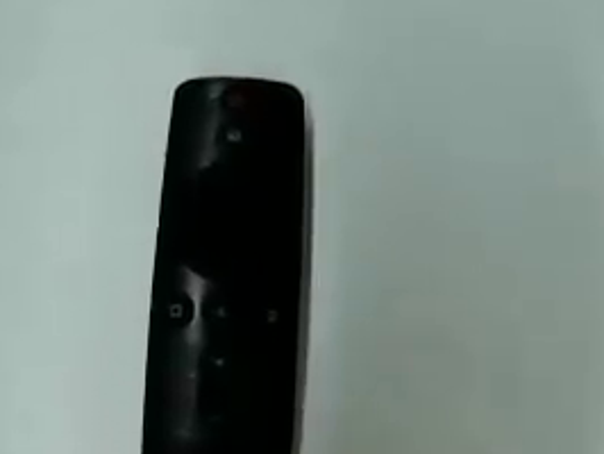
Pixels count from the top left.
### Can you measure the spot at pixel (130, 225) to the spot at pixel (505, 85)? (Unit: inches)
5.4 in

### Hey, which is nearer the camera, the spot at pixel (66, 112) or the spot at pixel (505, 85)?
the spot at pixel (66, 112)

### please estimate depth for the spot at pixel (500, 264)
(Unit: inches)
5.5 in

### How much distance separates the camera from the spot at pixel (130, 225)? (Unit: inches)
5.1 in

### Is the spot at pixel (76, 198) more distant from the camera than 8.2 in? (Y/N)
N

